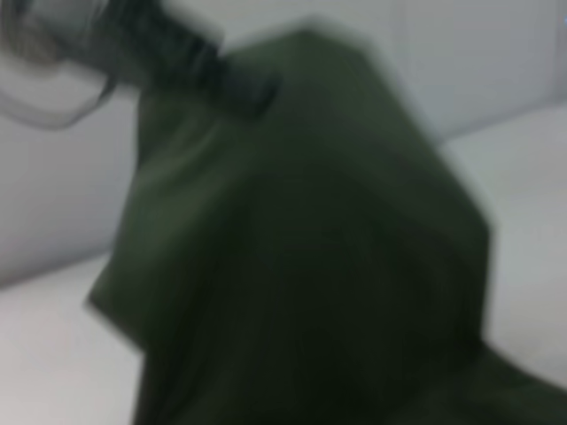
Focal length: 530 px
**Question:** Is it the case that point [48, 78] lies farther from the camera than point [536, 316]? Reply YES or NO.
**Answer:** YES

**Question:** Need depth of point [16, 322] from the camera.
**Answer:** ~24.1 inches

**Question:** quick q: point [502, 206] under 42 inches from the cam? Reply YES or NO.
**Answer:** YES

